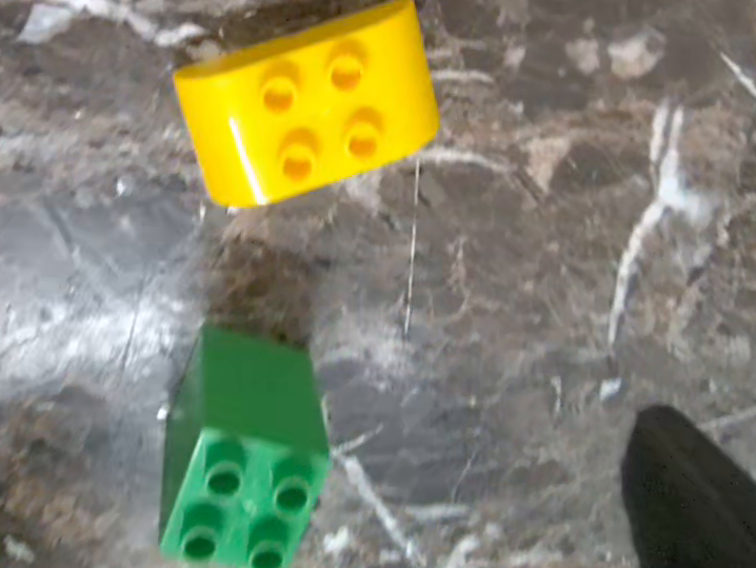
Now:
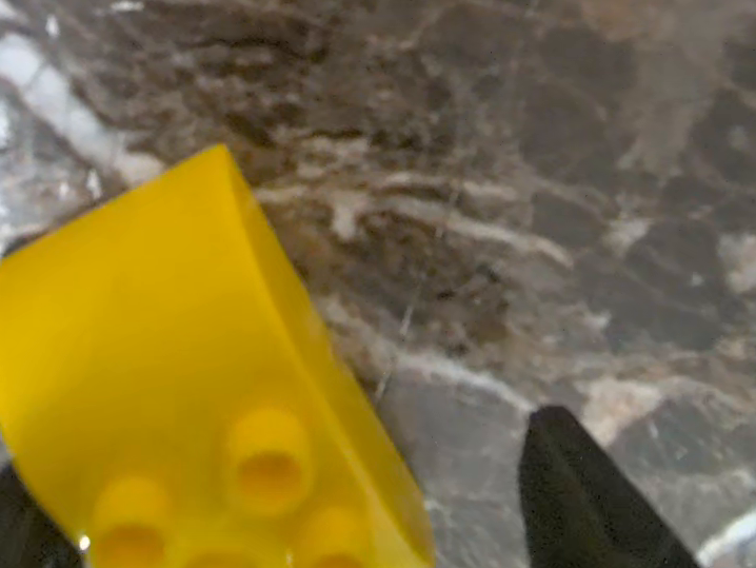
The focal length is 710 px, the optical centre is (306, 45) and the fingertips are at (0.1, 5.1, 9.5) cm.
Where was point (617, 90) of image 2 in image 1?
out of view
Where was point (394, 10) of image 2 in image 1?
out of view
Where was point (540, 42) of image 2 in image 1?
out of view
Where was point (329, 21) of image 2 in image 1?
out of view
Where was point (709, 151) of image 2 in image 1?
[540, 3]
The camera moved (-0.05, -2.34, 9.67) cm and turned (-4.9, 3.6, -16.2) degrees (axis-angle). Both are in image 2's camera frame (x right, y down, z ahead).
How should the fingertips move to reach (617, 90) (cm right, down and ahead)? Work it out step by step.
In image 1: out of view, so can't triangulate
Depth ≈ 9.0 cm
Right of the camera = (x − centre x) × depth ÷ focal length = (617 − 306) × 9.0 ÷ 710 = 3.9 cm
Down from the camera = (y − centre y) × depth ÷ focal length = (90 − 45) × 9.0 ÷ 710 = 0.6 cm
Offset = (right, down, depth) − fingertips = (3.9, 0.6, 9.0) − (0.1, 5.1, 9.5) = (3.8, -4.5, -0.5) cm
Between the fingers? no
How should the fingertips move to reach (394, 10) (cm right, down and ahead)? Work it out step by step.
In image 1: out of view, so can't triangulate
Depth ≈ 8.3 cm
Right of the camera = (x − centre x) × depth ÷ focal length = (394 − 306) × 8.3 ÷ 710 = 1.0 cm
Down from the camera = (y − centre y) × depth ÷ focal length = (10 − 45) × 8.3 ÷ 710 = -0.4 cm
Offset = (right, down, depth) − fingertips = (1.0, -0.4, 8.3) − (0.1, 5.1, 9.5) = (0.9, -5.5, -1.2) cm
Between the fingers? no
